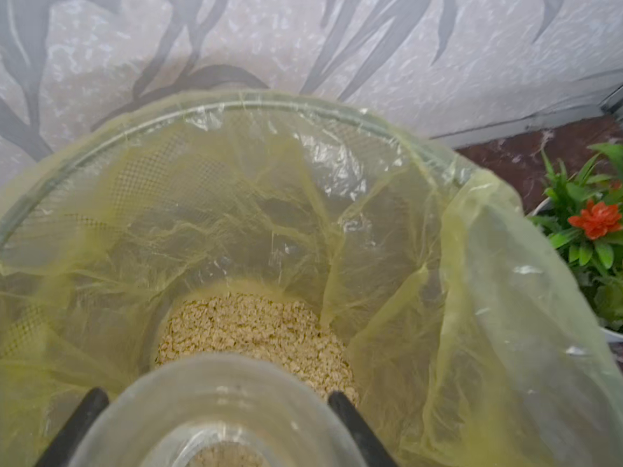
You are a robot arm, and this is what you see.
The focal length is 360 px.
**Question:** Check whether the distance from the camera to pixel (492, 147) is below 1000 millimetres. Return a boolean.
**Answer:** True

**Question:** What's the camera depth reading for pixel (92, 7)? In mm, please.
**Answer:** 234

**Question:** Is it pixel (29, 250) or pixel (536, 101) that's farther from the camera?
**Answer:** pixel (536, 101)

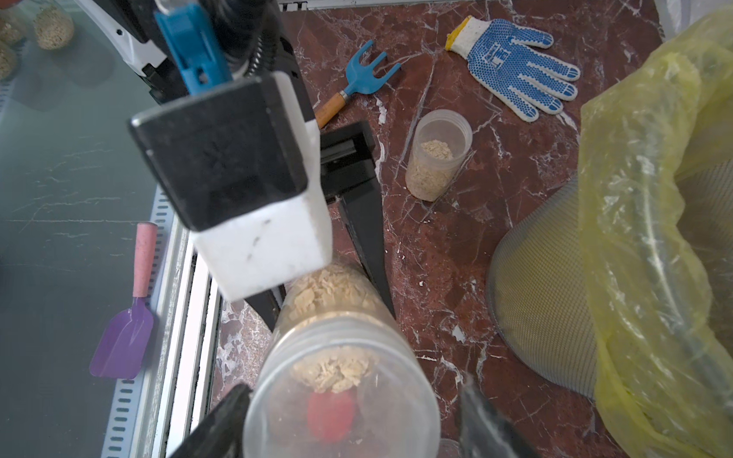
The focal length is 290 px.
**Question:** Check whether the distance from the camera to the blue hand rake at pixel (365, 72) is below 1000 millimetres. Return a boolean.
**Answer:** True

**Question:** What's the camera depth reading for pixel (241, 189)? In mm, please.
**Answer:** 63

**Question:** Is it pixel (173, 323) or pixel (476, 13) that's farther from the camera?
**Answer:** pixel (476, 13)

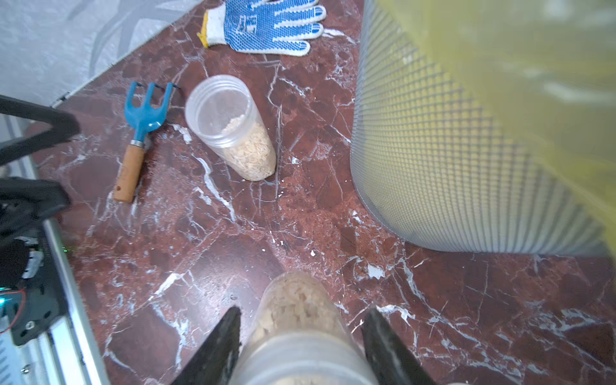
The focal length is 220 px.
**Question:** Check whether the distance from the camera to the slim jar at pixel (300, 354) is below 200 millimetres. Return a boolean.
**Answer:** True

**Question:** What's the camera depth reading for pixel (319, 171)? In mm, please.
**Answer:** 305

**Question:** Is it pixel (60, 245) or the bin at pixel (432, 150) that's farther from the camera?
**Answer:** pixel (60, 245)

